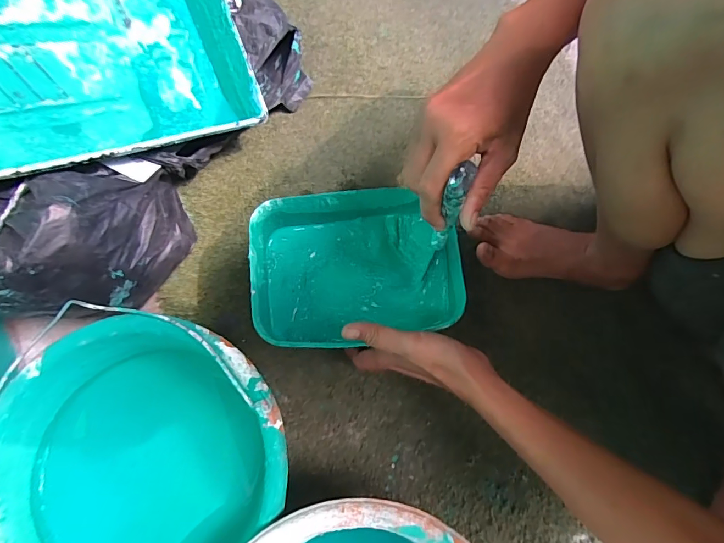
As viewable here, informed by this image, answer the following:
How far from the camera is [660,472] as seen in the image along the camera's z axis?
0.47 m

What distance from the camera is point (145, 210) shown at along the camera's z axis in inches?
17.66

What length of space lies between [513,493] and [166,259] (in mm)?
461

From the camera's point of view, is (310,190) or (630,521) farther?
(310,190)

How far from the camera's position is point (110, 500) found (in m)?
0.37

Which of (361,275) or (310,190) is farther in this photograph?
(310,190)

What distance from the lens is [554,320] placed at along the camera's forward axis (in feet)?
1.69

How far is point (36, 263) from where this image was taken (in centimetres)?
37.1

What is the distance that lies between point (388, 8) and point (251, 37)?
8.86 inches

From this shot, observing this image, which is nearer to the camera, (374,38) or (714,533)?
(714,533)

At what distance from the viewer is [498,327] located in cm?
50.7

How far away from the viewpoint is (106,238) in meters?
0.41

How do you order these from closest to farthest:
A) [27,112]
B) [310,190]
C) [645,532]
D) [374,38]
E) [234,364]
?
[645,532] → [234,364] → [27,112] → [310,190] → [374,38]

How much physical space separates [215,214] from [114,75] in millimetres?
180

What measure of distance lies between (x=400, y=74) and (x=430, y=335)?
423mm

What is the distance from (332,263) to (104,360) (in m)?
0.23

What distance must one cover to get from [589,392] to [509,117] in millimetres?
361

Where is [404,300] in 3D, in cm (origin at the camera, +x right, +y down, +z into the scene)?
(4.3, 3.0, 43.5)

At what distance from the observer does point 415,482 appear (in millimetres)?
456

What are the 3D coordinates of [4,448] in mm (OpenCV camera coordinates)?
(-291, 144, 344)

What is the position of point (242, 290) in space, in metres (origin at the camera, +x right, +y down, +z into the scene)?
(-0.145, 0.023, 0.511)

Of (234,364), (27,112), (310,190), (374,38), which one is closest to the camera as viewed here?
(234,364)

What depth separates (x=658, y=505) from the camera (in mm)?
273
